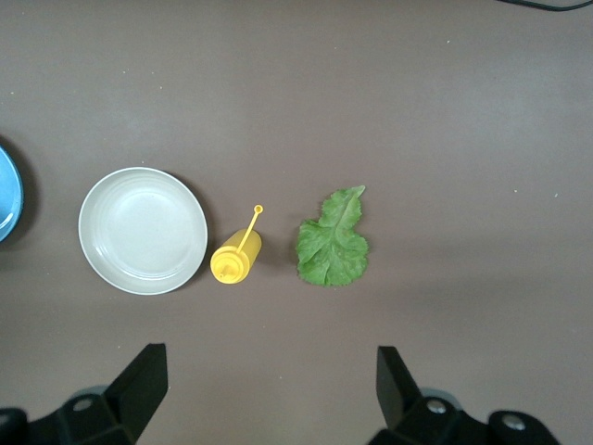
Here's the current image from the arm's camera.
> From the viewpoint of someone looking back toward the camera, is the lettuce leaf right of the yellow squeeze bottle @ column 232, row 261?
no
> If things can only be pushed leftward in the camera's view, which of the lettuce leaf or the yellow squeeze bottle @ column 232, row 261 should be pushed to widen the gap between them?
the yellow squeeze bottle
